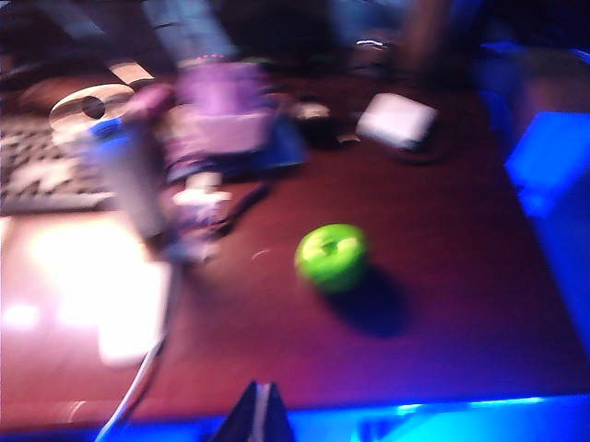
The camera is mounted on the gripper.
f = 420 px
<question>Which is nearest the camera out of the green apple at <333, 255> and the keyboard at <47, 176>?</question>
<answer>the green apple</answer>
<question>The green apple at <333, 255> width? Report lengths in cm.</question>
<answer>8.2 centimeters</answer>
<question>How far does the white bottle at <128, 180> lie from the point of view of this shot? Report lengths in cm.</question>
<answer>46.8 centimeters</answer>
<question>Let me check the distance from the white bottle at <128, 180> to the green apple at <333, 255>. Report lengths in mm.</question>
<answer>244 millimeters</answer>
